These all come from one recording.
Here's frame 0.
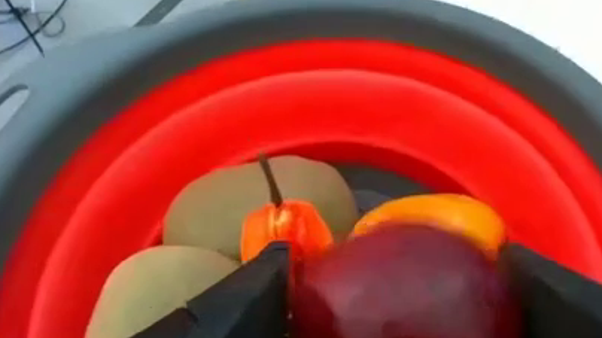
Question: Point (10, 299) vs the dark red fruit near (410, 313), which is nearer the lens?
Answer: the dark red fruit near (410, 313)

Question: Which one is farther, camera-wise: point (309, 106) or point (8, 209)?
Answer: point (309, 106)

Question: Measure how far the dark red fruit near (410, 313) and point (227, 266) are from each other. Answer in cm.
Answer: 7.4 cm

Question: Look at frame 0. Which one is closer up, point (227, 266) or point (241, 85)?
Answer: point (227, 266)

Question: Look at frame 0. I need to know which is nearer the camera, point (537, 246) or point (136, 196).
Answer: point (537, 246)

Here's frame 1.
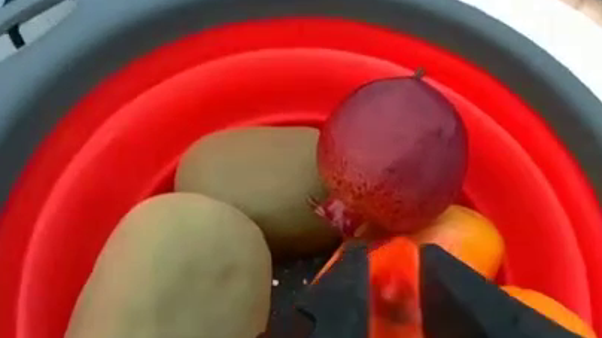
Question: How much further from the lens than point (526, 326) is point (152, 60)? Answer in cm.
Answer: 10.3 cm

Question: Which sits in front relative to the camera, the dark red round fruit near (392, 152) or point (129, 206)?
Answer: the dark red round fruit near (392, 152)

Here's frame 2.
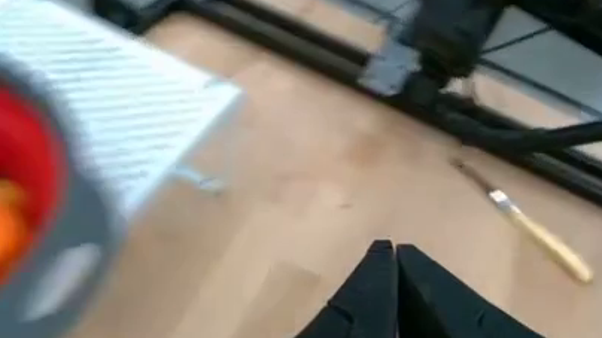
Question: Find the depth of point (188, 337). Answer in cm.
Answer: 41.0 cm

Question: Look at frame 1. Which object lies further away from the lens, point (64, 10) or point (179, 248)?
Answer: point (64, 10)

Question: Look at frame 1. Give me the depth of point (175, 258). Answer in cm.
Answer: 12.5 cm

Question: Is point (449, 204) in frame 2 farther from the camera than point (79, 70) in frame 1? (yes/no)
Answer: yes

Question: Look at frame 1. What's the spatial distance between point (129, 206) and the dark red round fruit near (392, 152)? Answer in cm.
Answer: 9.2 cm

